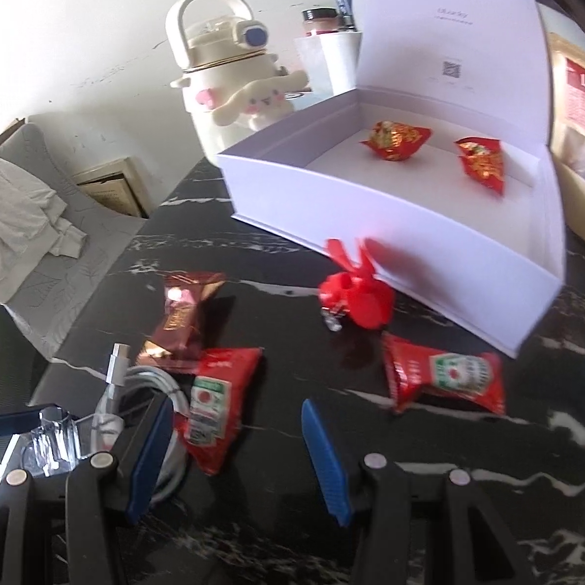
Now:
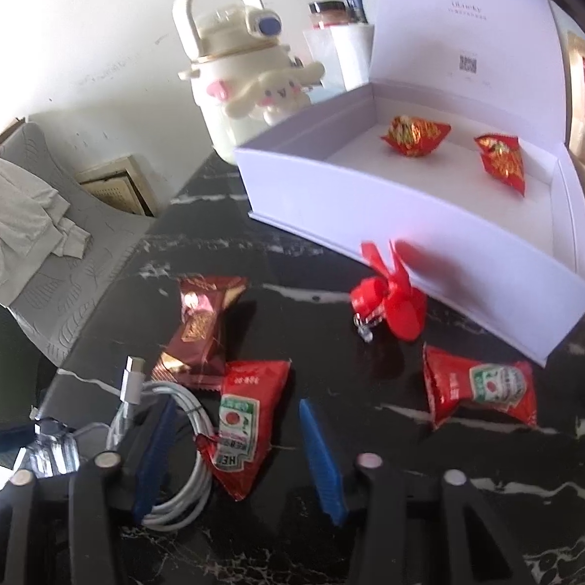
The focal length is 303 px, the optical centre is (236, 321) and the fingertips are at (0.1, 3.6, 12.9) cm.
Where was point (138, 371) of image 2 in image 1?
[124, 356]
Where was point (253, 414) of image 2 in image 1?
[223, 394]
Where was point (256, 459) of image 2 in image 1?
[227, 436]
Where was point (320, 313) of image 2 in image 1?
[292, 306]
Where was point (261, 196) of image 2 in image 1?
[243, 199]
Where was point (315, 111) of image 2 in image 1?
[297, 119]
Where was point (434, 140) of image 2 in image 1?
[414, 144]
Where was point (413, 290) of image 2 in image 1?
[378, 284]
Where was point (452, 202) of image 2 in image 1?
[422, 204]
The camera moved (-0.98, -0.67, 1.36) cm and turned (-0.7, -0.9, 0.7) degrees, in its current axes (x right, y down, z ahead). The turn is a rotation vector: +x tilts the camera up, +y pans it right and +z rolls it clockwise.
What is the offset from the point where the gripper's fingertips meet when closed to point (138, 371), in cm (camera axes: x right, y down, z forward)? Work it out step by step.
Same point in image 1: (124, 356)
Lens distortion: small
Without the rotation = (124, 356) rotated by (0.7, 0.9, -0.7) degrees = (130, 353)
Shift in y = 353 − 371 = -18 px
Pixels from centre = 353 − 321 = 32 px
Depth = (focal length × move down − pixels from centre × move ahead) / shift = (303 × (-0.67) − 32 × 1.36) / (-18) = (-203.01 − 43.52) / (-18) = -246.53 / (-18) = 13.7 cm
Right of the camera ≈ -4.6 cm
Down from the camera ≈ 2.3 cm
Offset = (right, down, depth) − fingertips = (-4.6, 2.3, 13.7) − (0.1, 3.6, 12.9) = (-4.7, -1.3, 0.8) cm
Would closing now pinch that exact spot? maybe
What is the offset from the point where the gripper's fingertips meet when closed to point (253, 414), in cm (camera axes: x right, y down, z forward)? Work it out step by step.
Same point in image 1: (223, 394)
Lens distortion: small
Without the rotation = (223, 394) rotated by (0.7, 0.9, -0.7) degrees = (229, 390)
Shift in x = 229 − 253 = -24 px
Pixels from centre = 229 − 236 = -7 px
Depth = (focal length × move right − pixels from centre × move ahead) / shift = (303 × (-0.98) − (-7) × 1.36) / (-24) = (-296.94 − (-9.52)) / (-24) = -287.42 / (-24) = 12.0 cm
Right of the camera = (x − centre x) × depth / focal length = (253 − 236) × 12.0 / 303 = 0.7 cm
Down from the camera = (y − centre y) × depth / focal length = (414 − 321) × 12.0 / 303 = 3.7 cm
Offset = (right, down, depth) − fingertips = (0.7, 3.7, 12.0) − (0.1, 3.6, 12.9) = (0.6, 0.1, -0.9) cm
Would closing now pinch that exact spot? yes
